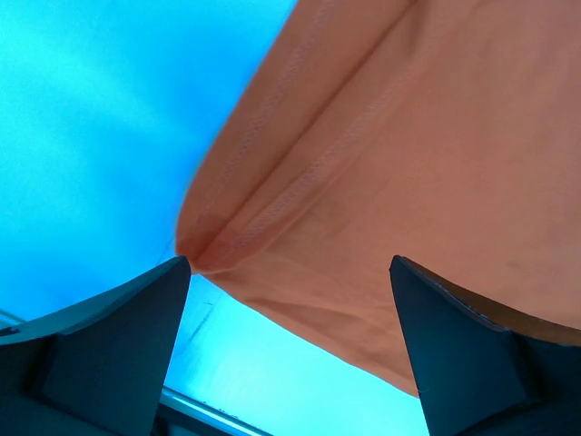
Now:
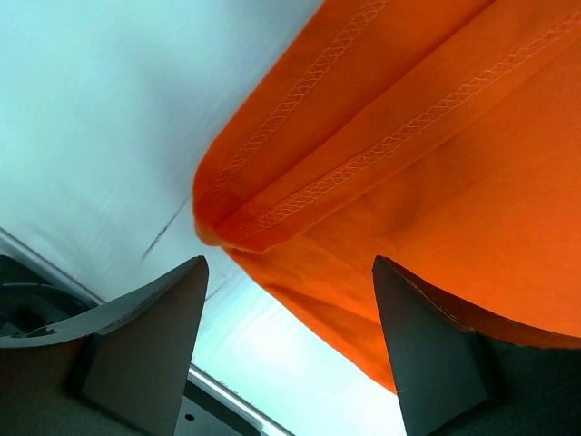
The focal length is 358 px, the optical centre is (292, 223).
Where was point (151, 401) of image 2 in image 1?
on the gripper
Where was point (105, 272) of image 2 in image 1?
hidden
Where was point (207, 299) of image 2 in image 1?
[197, 329]
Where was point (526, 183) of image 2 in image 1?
[417, 177]
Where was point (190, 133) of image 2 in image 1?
[165, 188]
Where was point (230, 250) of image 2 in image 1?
[210, 276]
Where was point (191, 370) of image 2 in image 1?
[188, 403]
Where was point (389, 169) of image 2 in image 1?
[322, 185]
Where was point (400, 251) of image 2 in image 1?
[345, 247]
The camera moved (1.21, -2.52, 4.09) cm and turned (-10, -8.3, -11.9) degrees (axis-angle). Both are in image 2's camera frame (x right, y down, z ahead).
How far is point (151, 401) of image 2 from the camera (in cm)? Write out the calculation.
Same point in image 1: it moves with the camera, so can't triangulate
Estimated depth ≈ 9.4 cm
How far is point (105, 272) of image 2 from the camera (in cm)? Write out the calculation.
Same point in image 1: hidden, so can't triangulate
Estimated depth ≈ 19.7 cm
